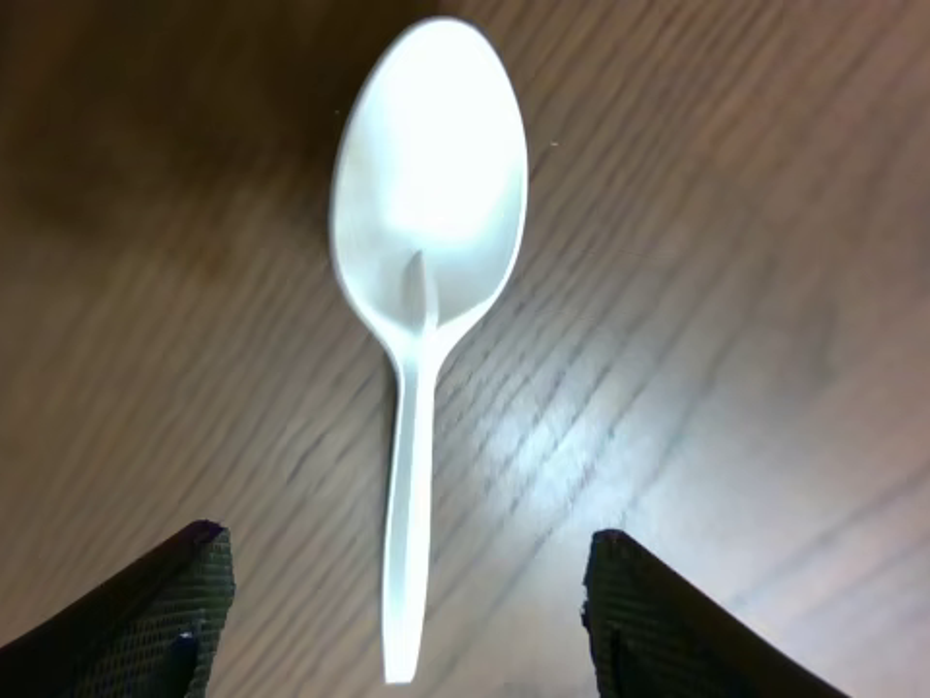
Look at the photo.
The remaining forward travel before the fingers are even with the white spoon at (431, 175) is 5 cm.
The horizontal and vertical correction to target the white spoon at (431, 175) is 0 cm to the right and 5 cm up.
